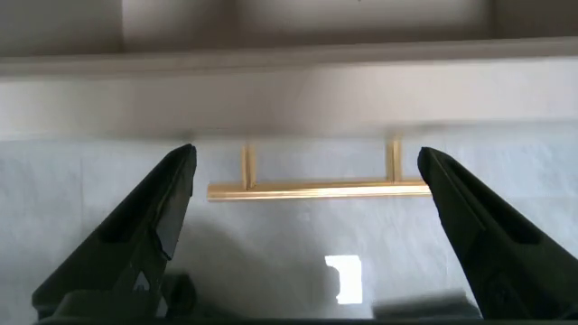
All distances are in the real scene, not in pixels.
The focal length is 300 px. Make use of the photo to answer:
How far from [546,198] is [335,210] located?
0.633 feet

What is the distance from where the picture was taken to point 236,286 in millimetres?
279

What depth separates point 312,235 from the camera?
274 millimetres

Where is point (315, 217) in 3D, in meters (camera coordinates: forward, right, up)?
(0.273, 0.026, -0.051)

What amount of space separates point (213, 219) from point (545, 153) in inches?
12.15

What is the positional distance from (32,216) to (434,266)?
39.3 centimetres

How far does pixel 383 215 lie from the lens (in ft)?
0.885

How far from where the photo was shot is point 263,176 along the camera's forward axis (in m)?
0.275

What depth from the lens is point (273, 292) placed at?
27.9 cm

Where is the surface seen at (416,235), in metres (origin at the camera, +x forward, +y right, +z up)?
(0.270, 0.119, -0.068)

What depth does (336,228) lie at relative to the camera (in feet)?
0.893

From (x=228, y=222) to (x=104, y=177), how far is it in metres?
0.124

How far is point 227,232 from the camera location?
27.7cm

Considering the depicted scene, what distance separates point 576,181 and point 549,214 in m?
0.037

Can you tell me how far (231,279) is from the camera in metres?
0.278

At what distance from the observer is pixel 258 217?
0.276 m

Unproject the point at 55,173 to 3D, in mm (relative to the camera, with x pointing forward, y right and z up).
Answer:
(288, -228, -12)

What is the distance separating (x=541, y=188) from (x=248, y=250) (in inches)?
10.76
